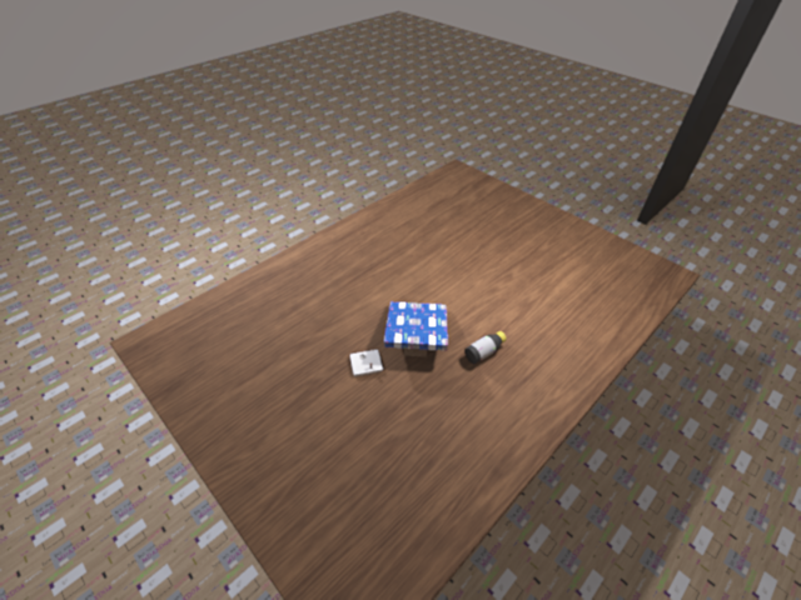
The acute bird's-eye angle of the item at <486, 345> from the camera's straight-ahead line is 55 degrees.
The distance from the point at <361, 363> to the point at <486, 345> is 318 millimeters.
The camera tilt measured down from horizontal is 46 degrees.
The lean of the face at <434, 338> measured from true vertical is 75 degrees.
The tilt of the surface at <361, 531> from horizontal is 0 degrees.
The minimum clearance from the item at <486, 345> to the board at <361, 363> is 214 millimeters.
